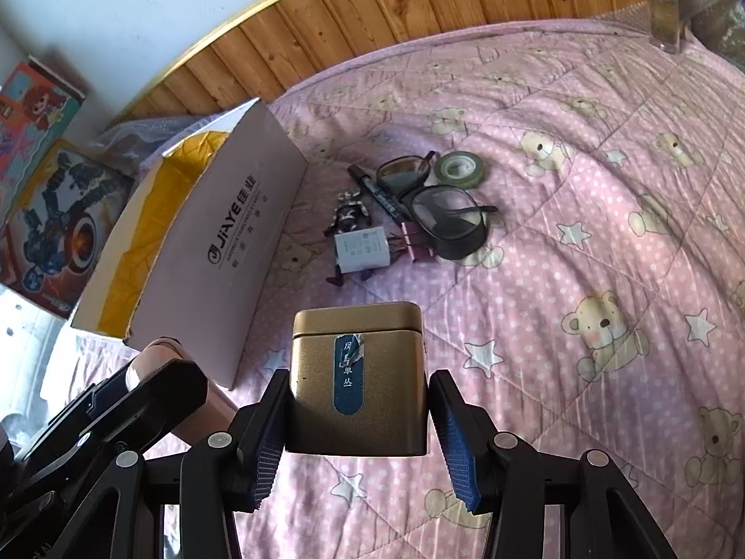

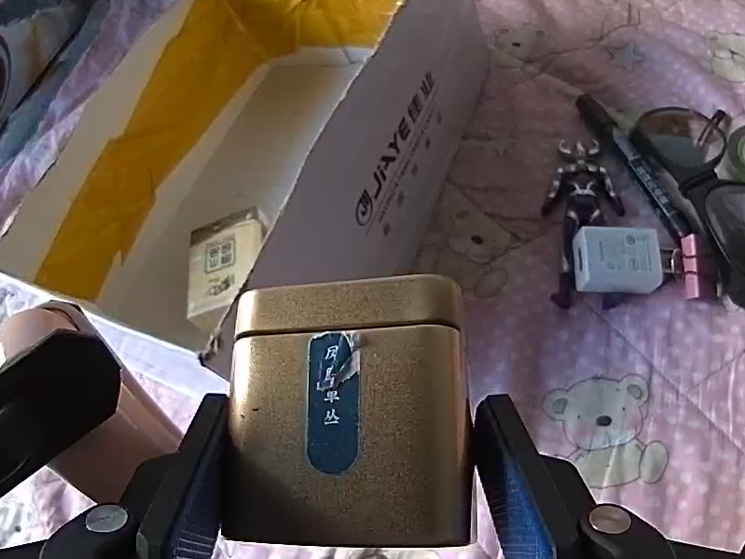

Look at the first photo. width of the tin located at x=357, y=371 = 4.4 cm.
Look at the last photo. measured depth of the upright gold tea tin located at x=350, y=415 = 10.0 cm.
